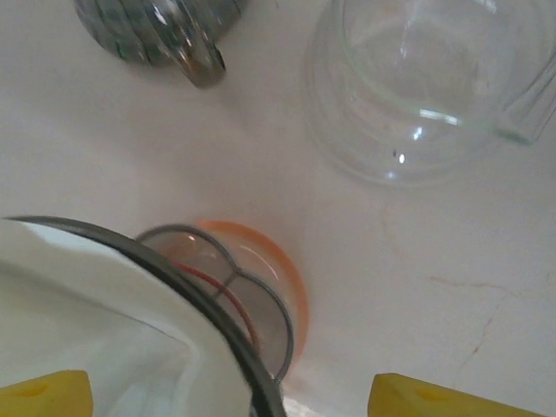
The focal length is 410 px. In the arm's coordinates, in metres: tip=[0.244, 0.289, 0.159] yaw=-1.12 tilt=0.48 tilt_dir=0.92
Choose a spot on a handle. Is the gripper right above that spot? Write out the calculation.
Handle: pixel (183, 40)
Going straight down, the gripper lands at: (285, 295)
Error right in the image ≈ -0.035 m
Error up in the image ≈ 0.112 m
Image right, in the arm's axes = (cos(yaw), sin(yaw)) = (cos(-1.12), sin(-1.12)) = (0.436, -0.900)
Image up, in the arm's axes = (-sin(yaw), cos(yaw)) = (0.900, 0.436)
Move = error right * image right + error up * image up = -0.035 * (0.436, -0.900) + 0.112 * (0.900, 0.436) = (0.086, 0.080) m
Target = tip + move = (0.244, 0.289) + (0.086, 0.080) = (0.330, 0.369) m
Length of the move = sqrt(0.086^2 + 0.080^2) = 0.117 m
Lined up (within 0.02 m)? 0.117 >= 0.02, so no
